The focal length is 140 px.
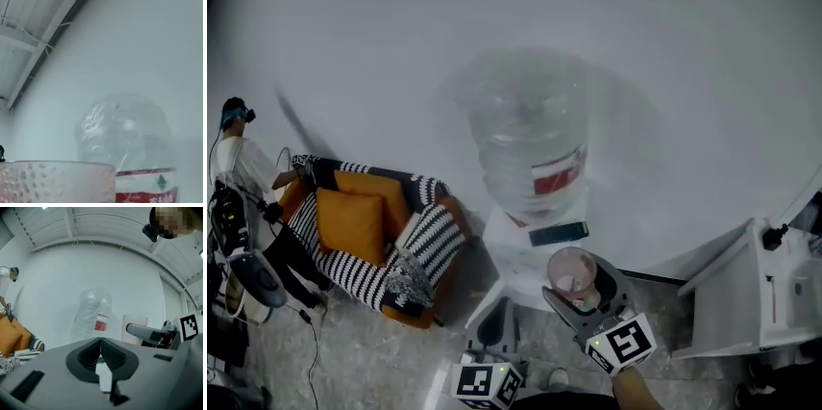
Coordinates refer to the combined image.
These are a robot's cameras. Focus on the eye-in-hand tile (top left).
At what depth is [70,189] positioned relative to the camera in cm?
5.8

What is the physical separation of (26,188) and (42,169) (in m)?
0.013

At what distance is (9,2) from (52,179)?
1904 mm

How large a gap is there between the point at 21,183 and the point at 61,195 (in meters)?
0.020

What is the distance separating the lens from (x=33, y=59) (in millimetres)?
1755

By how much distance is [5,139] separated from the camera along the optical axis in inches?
86.57

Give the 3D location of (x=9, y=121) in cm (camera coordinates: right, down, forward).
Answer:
(-180.0, 36.4, 243.8)

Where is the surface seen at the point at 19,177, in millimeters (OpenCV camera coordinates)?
(-38, 36, 54)

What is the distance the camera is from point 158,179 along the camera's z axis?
25.5cm

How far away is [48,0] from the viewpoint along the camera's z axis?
4.273 ft

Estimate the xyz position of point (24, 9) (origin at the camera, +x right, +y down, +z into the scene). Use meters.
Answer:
(-0.793, -1.092, 1.370)

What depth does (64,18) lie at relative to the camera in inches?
55.01

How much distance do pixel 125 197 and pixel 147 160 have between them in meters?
0.083

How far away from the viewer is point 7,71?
207.3 cm

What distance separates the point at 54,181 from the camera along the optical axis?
5.6 cm

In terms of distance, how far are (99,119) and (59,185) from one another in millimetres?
295

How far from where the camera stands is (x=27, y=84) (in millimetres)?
2059
